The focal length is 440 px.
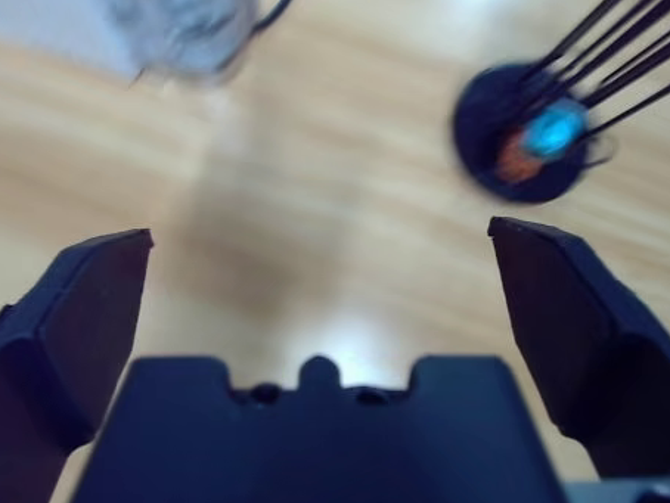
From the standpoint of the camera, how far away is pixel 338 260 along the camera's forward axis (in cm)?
31.1

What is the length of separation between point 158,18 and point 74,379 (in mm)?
239

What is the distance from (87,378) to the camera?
8.1 centimetres

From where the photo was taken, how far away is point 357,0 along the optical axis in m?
0.338

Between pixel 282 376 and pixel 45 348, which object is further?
pixel 282 376

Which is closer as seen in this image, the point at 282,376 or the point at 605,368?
the point at 605,368

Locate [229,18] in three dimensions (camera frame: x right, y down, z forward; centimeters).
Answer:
(-6.4, -14.1, 26.4)

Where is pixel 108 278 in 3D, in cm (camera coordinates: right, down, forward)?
(-4.8, 0.6, 9.1)

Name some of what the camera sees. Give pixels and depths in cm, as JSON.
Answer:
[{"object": "black rod stand", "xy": [532, 139], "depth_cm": 27.0}]

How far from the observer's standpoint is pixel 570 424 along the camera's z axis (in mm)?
84

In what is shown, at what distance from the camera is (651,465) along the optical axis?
0.225 feet

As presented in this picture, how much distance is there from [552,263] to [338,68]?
27.9 centimetres

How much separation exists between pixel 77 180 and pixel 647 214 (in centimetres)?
42.0

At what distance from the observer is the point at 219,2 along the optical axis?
0.245 m

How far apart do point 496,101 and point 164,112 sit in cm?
24.3

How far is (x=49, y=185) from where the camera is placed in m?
0.296

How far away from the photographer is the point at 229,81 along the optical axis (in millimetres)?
320

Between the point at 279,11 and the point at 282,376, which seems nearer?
the point at 282,376
